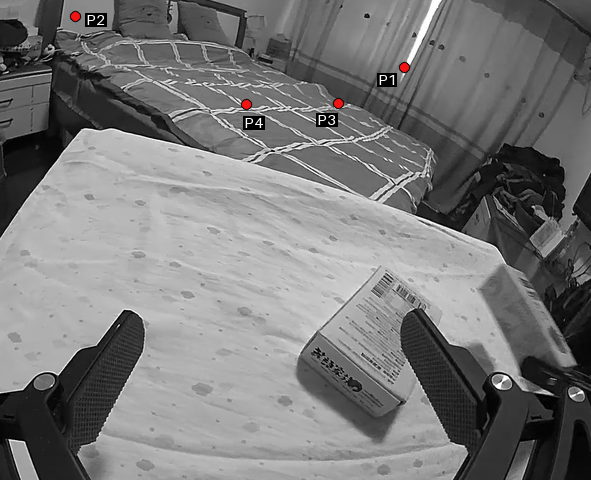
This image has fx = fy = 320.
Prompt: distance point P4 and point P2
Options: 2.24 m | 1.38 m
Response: 1.38 m

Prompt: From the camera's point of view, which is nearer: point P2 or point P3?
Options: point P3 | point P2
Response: point P2

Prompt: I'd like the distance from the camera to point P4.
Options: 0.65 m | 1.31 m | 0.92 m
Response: 1.31 m

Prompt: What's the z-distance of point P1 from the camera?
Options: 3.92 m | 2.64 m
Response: 2.64 m

